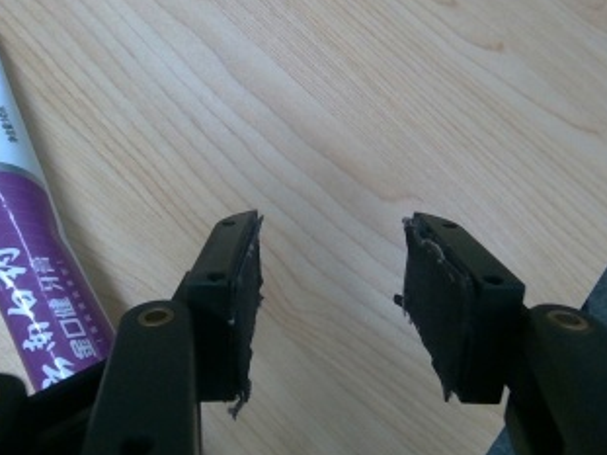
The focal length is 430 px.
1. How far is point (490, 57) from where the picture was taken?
Point (490, 57) sits about 0.217 m away.
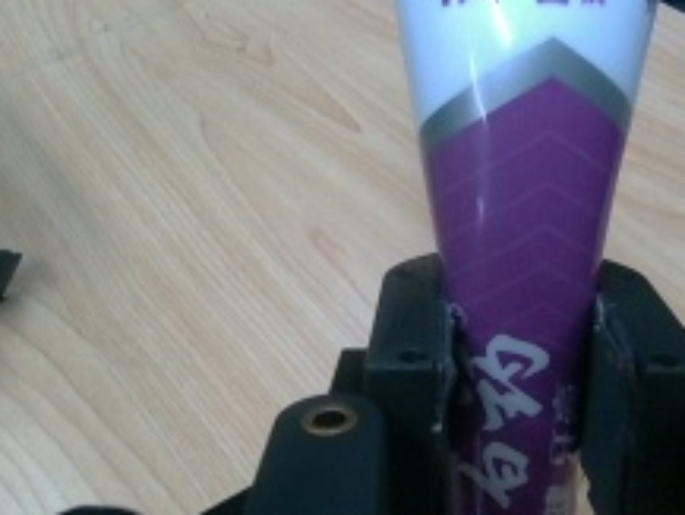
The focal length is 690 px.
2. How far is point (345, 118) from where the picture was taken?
Point (345, 118) sits about 0.334 m away.
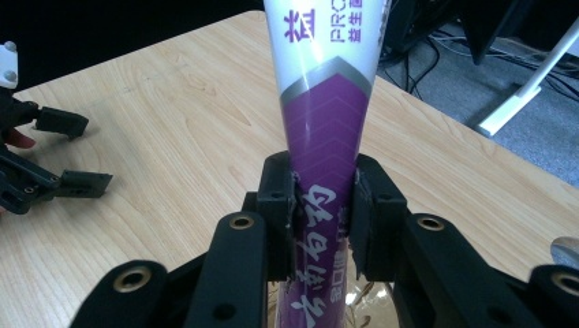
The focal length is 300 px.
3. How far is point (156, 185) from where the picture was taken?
Point (156, 185) sits about 0.291 m away.
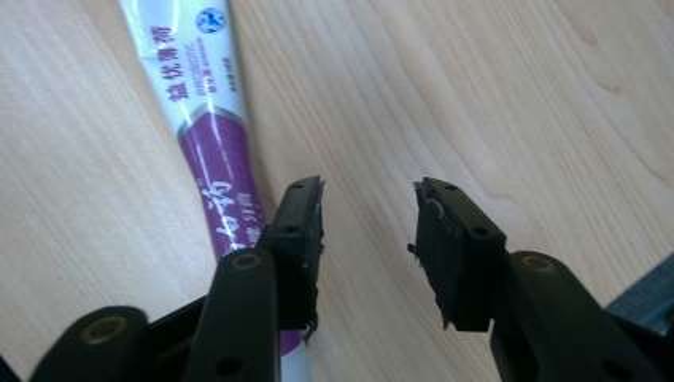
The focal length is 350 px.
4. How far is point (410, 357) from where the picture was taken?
Point (410, 357) sits about 0.189 m away.
